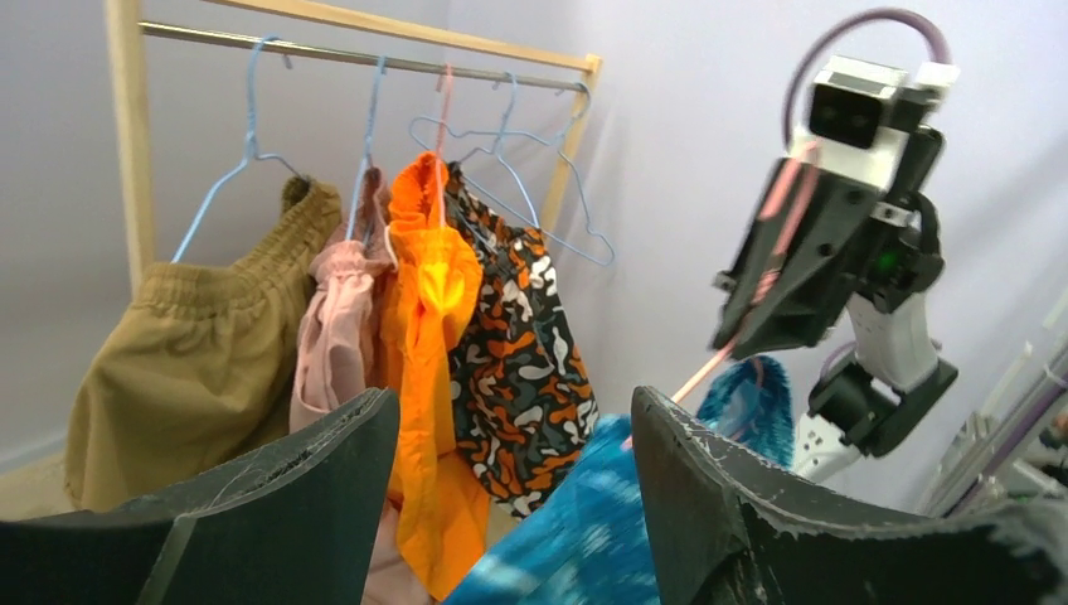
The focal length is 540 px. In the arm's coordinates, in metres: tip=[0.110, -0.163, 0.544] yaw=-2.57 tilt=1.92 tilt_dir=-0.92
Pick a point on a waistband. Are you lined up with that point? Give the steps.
Waistband: pixel (202, 289)
Going straight down, the gripper lands at: (465, 585)
Offset right in the image: about -0.224 m
Offset up in the image: about 0.252 m
Image right, in the arm's axes = (cos(yaw), sin(yaw)) = (cos(-2.57), sin(-2.57)) = (-0.841, -0.541)
Image up, in the arm's axes = (-sin(yaw), cos(yaw)) = (0.541, -0.841)
Move = offset right * image right + offset up * image up = -0.224 * (-0.841, -0.541) + 0.252 * (0.541, -0.841) = (0.325, -0.091) m
New position = tip + move = (0.110, -0.163) + (0.325, -0.091) = (0.435, -0.254) m
Length of the move = sqrt(0.325^2 + (-0.091)^2) = 0.337 m
Lined up (within 0.02 m)? 0.337 >= 0.02, so no
